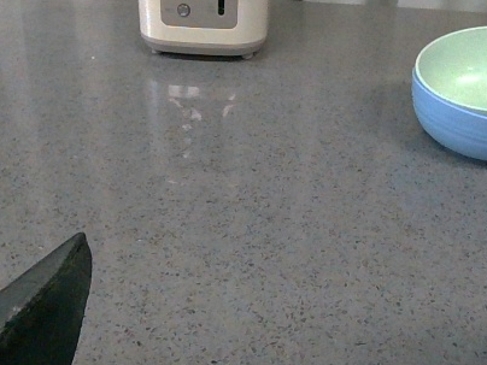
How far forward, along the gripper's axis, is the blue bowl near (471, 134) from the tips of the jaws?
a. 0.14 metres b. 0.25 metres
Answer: b. 0.25 metres
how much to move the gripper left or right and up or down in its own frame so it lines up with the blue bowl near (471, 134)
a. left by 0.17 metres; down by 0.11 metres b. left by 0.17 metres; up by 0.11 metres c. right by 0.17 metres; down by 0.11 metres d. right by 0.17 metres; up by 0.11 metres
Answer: c. right by 0.17 metres; down by 0.11 metres
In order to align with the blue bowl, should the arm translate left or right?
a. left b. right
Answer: b. right
